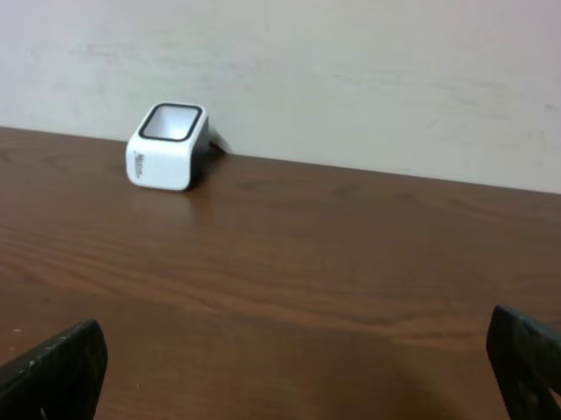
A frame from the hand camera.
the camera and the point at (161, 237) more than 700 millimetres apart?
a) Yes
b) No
b)
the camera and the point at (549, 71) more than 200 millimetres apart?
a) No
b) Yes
b)
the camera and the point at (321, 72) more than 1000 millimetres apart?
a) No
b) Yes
a)
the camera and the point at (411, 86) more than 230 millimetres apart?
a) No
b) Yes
b)
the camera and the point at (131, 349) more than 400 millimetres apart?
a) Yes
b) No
b)
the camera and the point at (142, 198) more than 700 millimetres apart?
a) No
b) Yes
a)
